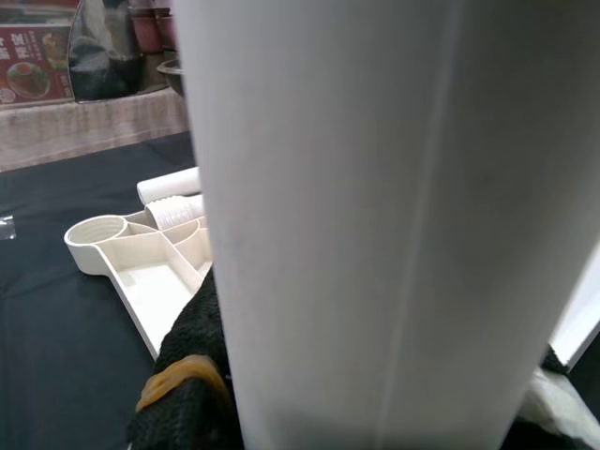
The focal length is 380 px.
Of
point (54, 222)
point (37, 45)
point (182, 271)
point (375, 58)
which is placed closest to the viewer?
point (375, 58)

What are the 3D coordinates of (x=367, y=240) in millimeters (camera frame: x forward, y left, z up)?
(50, -9, -3)

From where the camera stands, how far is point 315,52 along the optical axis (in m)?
0.04

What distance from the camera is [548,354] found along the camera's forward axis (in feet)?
0.22

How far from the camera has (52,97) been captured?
3.394ft

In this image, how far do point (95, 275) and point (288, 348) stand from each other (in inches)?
13.73

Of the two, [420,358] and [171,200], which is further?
[171,200]

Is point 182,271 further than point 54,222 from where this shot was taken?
No

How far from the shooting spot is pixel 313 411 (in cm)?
6.5

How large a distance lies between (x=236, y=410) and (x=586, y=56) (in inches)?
2.92

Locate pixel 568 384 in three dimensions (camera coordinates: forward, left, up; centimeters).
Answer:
(6.4, -4.6, -2.8)

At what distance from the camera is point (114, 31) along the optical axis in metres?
1.08

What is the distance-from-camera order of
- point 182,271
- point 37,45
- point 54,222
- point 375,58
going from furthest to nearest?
point 37,45 → point 54,222 → point 182,271 → point 375,58

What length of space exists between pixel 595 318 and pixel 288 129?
11.73 inches

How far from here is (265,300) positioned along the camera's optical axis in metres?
0.06

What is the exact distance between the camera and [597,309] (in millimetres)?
262

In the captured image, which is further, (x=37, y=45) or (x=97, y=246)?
(x=37, y=45)

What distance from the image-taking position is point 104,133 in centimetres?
110.6

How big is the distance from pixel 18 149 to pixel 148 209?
2.905 feet

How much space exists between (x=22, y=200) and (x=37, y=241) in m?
0.14

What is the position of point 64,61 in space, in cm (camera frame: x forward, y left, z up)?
(101.6, 63.5, 42.0)

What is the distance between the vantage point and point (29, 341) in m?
0.29
